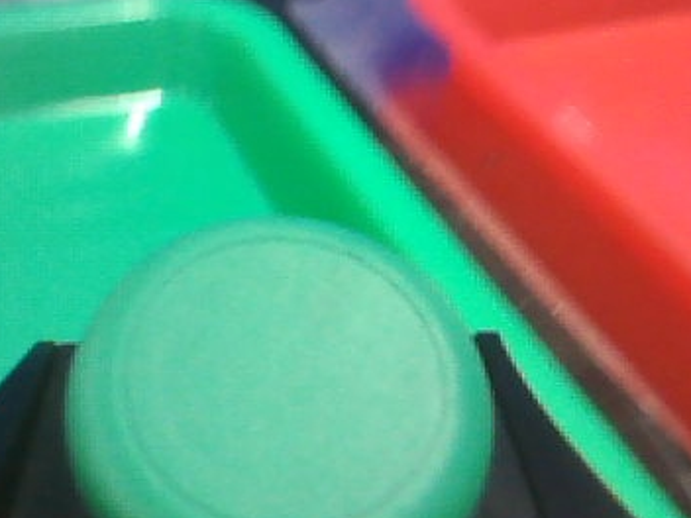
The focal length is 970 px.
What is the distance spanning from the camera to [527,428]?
9.7cm

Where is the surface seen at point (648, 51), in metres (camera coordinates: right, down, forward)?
(0.117, -0.081, 0.383)

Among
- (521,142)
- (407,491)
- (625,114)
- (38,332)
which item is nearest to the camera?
(407,491)

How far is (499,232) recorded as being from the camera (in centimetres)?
29.1

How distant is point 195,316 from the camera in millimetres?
85

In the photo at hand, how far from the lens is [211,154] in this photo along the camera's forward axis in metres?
0.292

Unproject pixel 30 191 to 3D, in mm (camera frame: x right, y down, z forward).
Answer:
(-90, -19, 270)

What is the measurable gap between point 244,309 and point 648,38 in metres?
0.343

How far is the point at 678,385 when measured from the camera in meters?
0.252

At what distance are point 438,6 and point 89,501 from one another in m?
0.275

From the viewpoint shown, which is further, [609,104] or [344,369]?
[609,104]

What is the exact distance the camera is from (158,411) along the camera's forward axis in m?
0.079

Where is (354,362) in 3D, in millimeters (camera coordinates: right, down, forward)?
(1, 9, 84)

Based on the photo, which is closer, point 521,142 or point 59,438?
point 59,438

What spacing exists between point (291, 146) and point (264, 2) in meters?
0.122

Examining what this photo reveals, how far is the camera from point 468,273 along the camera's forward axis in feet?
0.750

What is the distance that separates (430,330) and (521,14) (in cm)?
30.3

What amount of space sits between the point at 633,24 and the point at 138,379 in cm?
35.8

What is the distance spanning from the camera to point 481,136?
0.321 m

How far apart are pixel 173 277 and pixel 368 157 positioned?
173 mm

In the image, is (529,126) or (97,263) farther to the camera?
(529,126)

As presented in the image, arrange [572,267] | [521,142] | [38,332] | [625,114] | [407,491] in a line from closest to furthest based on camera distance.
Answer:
1. [407,491]
2. [38,332]
3. [572,267]
4. [521,142]
5. [625,114]

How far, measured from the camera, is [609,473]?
19.9 cm
